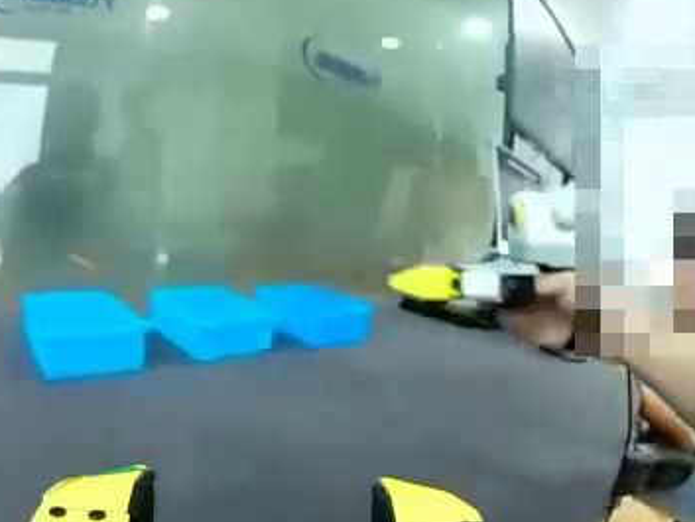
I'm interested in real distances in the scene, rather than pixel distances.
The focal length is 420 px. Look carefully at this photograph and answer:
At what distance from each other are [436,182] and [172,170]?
0.778 meters

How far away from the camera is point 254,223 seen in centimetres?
80.3

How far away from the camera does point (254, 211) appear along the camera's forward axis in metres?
0.798

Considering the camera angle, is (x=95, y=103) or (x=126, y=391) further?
(x=95, y=103)

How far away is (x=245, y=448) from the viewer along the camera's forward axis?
287 mm

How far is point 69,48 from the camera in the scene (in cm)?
49.5

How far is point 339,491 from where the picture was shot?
254mm

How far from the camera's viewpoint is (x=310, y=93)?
84.1 centimetres

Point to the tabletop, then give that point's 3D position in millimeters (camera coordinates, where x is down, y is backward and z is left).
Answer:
(274,436), at (142, -314, 56)

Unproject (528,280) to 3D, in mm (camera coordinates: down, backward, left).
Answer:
(14, -339, -158)

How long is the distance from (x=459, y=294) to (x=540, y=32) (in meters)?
0.845

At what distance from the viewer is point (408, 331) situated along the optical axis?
729 millimetres

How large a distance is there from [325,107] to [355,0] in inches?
12.27

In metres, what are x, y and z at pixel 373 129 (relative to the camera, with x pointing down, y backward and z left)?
(-0.321, -0.989, -0.070)

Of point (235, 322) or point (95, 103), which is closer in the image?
point (235, 322)

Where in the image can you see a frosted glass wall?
(217, 99)

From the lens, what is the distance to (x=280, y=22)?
760 millimetres

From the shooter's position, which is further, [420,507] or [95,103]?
[95,103]

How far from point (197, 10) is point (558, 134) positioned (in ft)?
2.908
